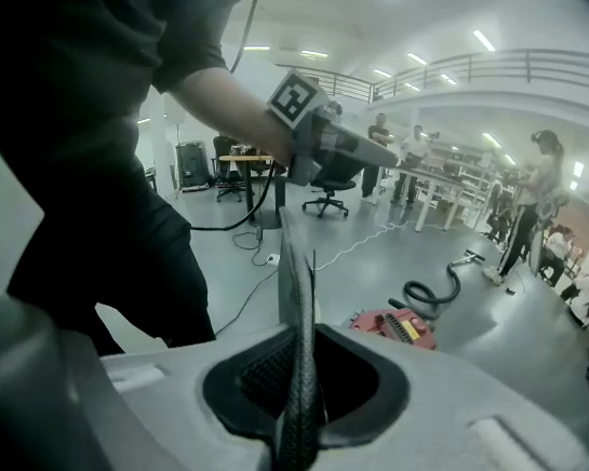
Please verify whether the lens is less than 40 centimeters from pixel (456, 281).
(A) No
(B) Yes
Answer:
A
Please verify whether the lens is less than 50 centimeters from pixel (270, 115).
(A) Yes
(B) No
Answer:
A
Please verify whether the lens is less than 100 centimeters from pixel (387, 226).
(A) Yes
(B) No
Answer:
B
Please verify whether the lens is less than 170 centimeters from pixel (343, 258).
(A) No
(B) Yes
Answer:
B
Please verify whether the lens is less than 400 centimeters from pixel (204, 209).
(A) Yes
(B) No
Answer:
A
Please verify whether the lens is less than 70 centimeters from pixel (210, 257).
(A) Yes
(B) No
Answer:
B
